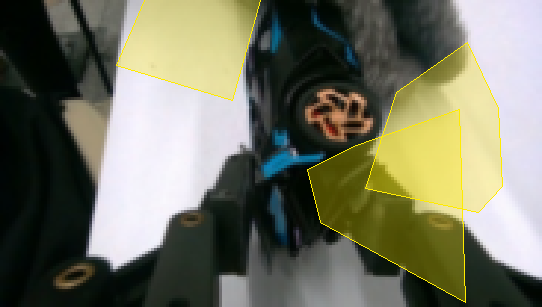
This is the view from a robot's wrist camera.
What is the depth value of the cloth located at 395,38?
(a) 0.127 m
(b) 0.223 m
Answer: (a)
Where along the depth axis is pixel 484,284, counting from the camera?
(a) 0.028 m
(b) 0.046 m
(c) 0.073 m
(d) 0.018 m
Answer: (b)
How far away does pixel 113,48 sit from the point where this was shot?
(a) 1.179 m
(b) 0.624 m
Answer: (a)
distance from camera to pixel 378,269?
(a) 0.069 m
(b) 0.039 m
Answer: (a)
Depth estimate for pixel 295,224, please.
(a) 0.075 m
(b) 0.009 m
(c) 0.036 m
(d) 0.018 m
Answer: (a)
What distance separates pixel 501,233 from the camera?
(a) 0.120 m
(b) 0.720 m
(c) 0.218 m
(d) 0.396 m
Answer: (a)
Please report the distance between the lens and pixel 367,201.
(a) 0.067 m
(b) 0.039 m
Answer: (a)
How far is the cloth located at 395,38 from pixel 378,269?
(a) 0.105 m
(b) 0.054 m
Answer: (a)
